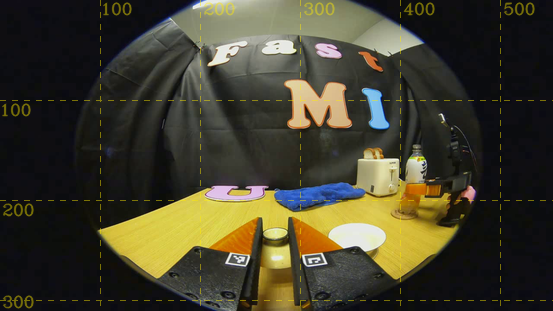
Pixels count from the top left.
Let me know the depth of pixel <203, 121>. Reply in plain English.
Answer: Pixel <203, 121> sits about 66.0 cm away.
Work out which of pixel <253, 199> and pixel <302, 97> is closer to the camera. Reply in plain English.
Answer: It's pixel <253, 199>.
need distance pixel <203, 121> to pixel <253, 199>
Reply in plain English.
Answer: 53.7 cm or so.
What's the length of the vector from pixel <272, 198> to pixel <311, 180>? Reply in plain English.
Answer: My estimate is 26.1 cm.
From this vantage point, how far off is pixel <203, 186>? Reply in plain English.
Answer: Roughly 66.2 cm.
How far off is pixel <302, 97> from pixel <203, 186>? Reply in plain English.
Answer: It's about 75.5 cm.
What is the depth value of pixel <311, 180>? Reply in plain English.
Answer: Estimated at 68.7 cm.
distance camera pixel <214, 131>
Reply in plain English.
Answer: Depth: 66.4 cm.
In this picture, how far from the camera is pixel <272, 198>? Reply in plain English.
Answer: Somewhere near 52.1 cm.
